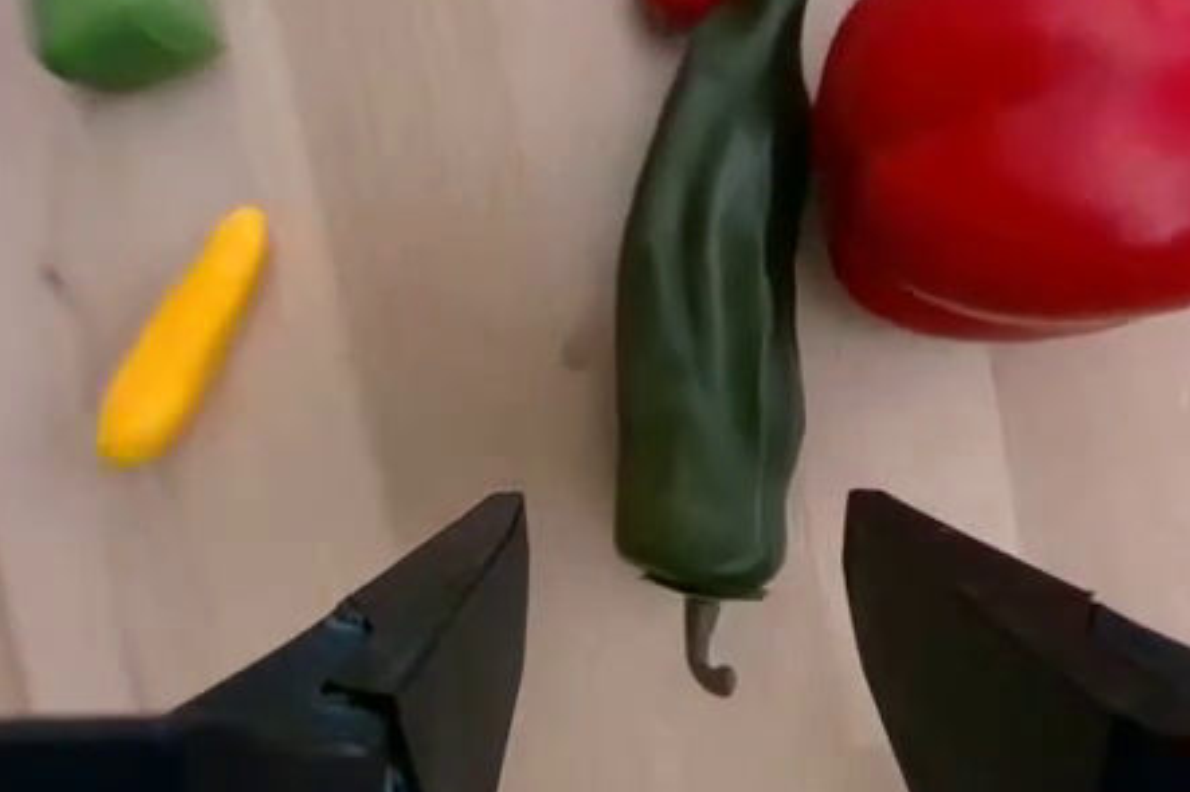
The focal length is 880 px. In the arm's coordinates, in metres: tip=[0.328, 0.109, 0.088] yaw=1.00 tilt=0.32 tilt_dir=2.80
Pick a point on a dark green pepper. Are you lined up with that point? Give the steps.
Dark green pepper: at (707, 339)
Going straight down, the gripper lands at: (689, 464)
Offset right in the image ≈ 0.004 m
Offset up in the image ≈ 0.024 m
Image right, in the arm's axes = (cos(yaw), sin(yaw)) = (cos(1.00), sin(1.00)) = (0.540, 0.841)
Image up, in the arm's axes = (-sin(yaw), cos(yaw)) = (-0.841, 0.540)
Move = offset right * image right + offset up * image up = 0.004 * (0.540, 0.841) + 0.024 * (-0.841, 0.540) = (-0.018, 0.016) m
Goal = tip + move = (0.328, 0.109) + (-0.018, 0.016) = (0.310, 0.125) m
Length of the move = sqrt((-0.018)^2 + 0.016^2) = 0.024 m
Lined up (within 0.02 m)? 0.024 >= 0.02, so no
